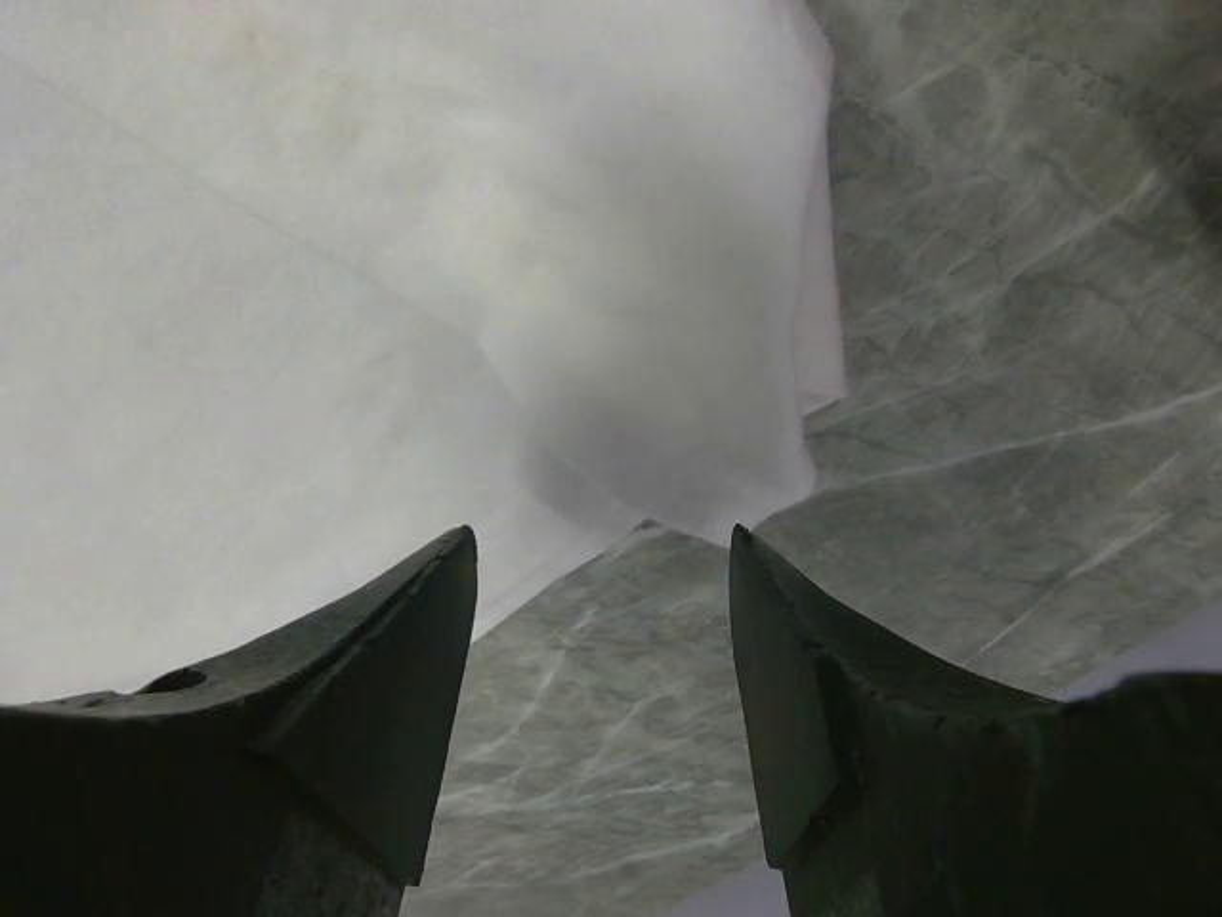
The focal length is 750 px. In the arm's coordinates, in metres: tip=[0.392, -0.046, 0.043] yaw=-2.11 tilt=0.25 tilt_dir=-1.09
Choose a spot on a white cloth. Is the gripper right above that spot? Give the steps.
White cloth: at (371, 276)
Going straight down, the gripper lands at: (589, 480)
Offset right in the image ≈ -0.039 m
Offset up in the image ≈ 0.047 m
Image right, in the arm's axes = (cos(yaw), sin(yaw)) = (cos(-2.11), sin(-2.11)) = (-0.513, -0.858)
Image up, in the arm's axes = (-sin(yaw), cos(yaw)) = (0.858, -0.513)
Move = offset right × image right + offset up × image up = -0.039 × (-0.513, -0.858) + 0.047 × (0.858, -0.513) = (0.060, 0.009) m
Target = tip + move = (0.392, -0.046) + (0.060, 0.009) = (0.452, -0.037) m
Length of the move = √(0.060² + 0.009²) = 0.061 m
Lined up (within 0.02 m)? 0.061 ≥ 0.02, so no
